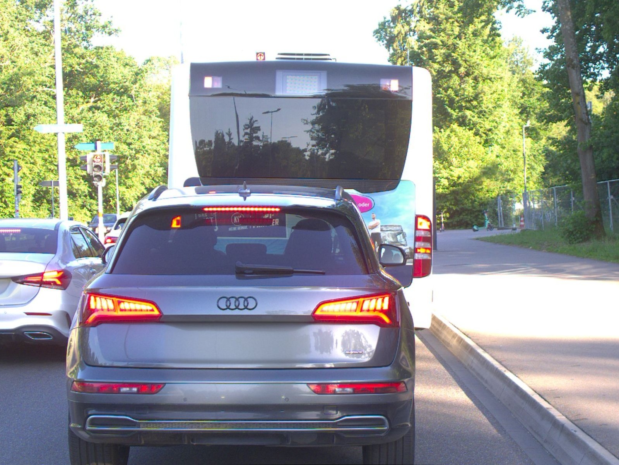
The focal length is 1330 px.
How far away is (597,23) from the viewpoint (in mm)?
44151

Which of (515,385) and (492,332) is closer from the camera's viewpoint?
(515,385)

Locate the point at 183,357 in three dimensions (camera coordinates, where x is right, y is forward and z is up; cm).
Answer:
(-63, 659, -62)

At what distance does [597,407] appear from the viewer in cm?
896

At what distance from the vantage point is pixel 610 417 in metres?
8.54

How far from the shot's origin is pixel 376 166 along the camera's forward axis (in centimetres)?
1233

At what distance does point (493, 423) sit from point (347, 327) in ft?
10.2

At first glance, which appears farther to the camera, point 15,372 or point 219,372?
point 15,372

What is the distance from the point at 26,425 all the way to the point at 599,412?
156 inches

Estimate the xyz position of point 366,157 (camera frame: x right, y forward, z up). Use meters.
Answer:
(0.53, 12.38, 0.69)

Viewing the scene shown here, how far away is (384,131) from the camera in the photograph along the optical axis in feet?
40.5

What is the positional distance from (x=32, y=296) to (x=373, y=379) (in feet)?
20.9

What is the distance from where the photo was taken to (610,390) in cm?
982

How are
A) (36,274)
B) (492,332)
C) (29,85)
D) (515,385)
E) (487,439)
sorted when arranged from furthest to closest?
(29,85) > (492,332) > (36,274) > (515,385) > (487,439)

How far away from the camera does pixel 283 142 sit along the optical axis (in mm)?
12283

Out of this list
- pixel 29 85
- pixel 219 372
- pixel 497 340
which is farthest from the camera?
pixel 29 85

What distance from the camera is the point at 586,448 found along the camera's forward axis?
7697 mm

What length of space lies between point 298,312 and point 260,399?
46cm

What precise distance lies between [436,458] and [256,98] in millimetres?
5163

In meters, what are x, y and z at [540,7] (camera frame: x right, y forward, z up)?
(7.64, 43.71, 7.36)

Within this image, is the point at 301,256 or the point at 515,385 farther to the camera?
the point at 515,385

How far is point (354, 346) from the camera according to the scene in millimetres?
6605

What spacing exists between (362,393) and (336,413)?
192mm
